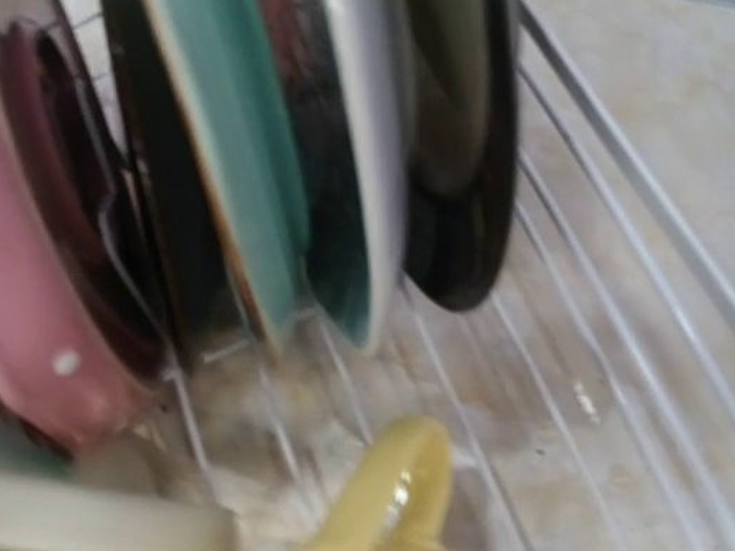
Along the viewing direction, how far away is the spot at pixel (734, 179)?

Roughly 27.3cm.

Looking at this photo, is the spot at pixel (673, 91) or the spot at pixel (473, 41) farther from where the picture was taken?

The spot at pixel (673, 91).

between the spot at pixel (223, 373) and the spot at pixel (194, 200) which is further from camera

The spot at pixel (223, 373).

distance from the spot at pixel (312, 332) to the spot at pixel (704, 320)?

Roughly 15.2cm.

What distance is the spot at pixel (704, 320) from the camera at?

Roughly 25.4cm.

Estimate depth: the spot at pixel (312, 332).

Roughly 28.7cm.

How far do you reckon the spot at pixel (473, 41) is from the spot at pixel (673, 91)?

Roughly 21.5cm.

